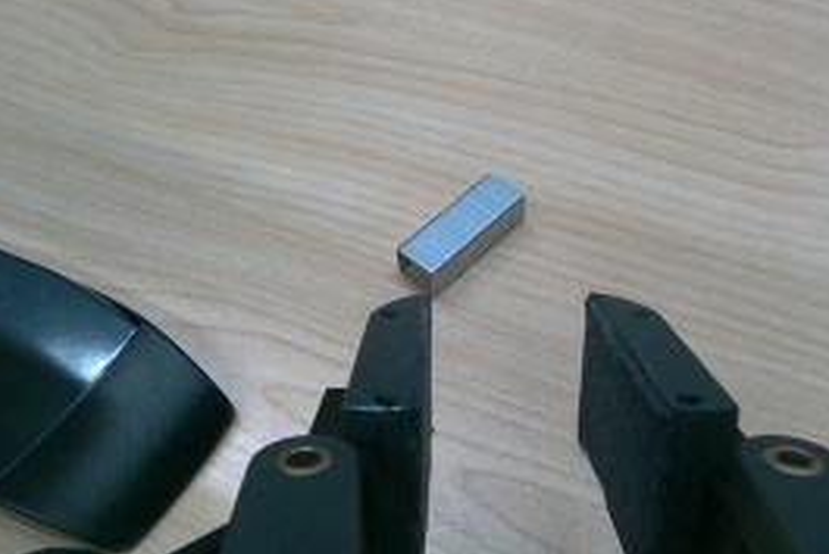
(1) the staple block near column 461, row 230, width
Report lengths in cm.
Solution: I'd say 1.5 cm.
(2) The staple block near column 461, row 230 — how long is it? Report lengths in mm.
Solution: Estimated 36 mm.
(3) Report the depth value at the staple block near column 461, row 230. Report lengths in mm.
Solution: I'd say 169 mm.
